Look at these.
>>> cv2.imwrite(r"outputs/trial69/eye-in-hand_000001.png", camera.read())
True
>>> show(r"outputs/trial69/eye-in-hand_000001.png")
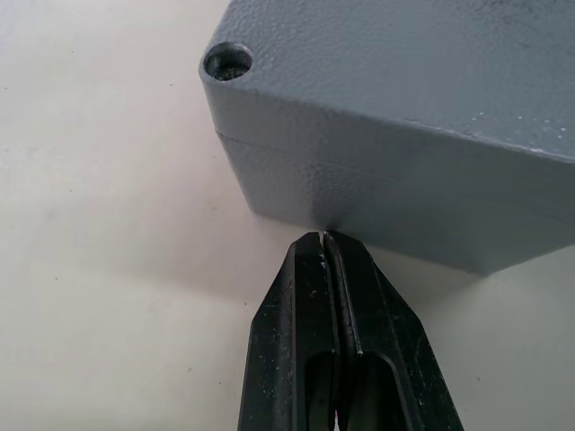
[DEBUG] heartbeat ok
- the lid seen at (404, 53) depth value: 0.057 m
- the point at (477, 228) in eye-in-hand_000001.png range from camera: 0.070 m
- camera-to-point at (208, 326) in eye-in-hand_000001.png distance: 0.092 m
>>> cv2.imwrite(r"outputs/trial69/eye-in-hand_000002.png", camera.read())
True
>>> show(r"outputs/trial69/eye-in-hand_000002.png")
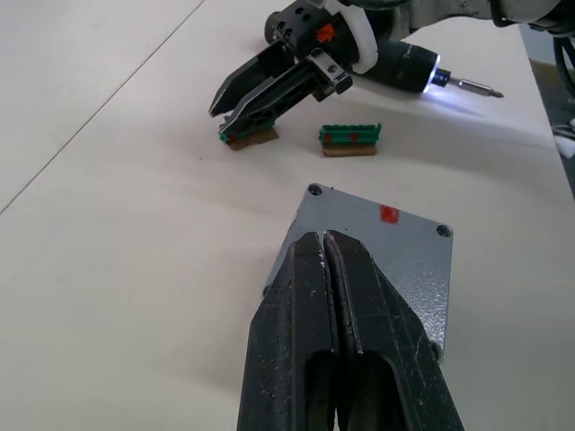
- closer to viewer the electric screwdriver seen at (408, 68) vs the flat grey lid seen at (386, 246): the flat grey lid
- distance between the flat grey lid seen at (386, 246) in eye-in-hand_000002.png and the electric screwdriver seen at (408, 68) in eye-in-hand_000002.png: 0.206 m
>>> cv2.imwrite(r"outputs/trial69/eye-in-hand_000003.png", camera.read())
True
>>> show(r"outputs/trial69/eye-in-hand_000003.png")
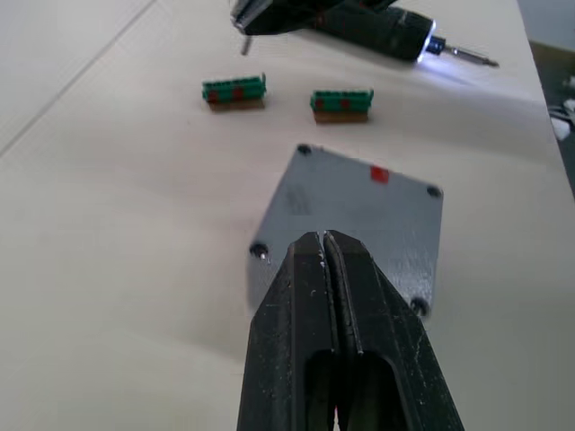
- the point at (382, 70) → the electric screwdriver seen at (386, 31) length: 0.030 m
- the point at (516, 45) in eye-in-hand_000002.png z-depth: 0.386 m
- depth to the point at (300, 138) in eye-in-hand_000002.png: 0.269 m
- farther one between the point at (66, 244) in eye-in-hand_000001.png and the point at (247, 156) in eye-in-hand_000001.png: the point at (66, 244) in eye-in-hand_000001.png
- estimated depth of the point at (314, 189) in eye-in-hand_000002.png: 0.175 m
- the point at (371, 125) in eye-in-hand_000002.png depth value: 0.261 m
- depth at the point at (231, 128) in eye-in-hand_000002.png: 0.247 m
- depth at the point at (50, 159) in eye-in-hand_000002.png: 0.240 m
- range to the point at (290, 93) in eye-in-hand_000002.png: 0.239 m
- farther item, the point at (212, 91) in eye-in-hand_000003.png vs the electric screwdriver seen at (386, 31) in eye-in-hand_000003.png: the electric screwdriver seen at (386, 31) in eye-in-hand_000003.png
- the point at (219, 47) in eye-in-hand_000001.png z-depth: 0.054 m
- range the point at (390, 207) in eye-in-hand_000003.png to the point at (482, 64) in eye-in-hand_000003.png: 0.250 m
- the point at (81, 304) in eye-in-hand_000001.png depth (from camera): 0.095 m
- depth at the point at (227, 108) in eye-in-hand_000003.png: 0.256 m
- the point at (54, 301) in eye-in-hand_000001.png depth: 0.095 m
